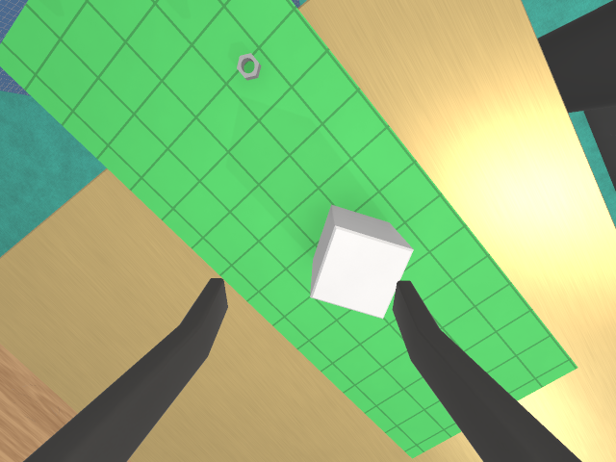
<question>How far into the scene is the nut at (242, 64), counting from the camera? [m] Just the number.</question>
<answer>0.225</answer>
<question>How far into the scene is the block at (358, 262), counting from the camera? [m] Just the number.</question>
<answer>0.195</answer>
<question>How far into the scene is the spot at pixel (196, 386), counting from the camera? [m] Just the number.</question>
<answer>0.331</answer>
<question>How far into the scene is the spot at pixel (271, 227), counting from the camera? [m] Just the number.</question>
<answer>0.269</answer>
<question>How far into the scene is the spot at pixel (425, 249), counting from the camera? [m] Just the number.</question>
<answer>0.268</answer>
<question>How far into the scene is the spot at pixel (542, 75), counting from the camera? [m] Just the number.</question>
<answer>0.225</answer>
